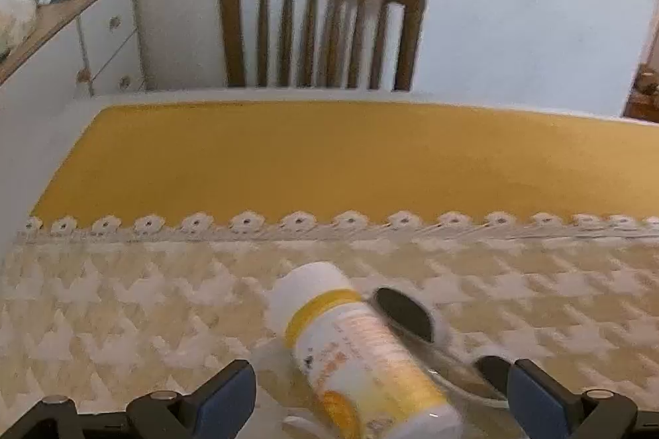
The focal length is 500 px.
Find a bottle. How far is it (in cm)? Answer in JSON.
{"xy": [385, 407], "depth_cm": 18.5}
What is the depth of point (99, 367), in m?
0.23
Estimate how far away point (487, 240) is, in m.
0.33
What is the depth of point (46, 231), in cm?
29.5
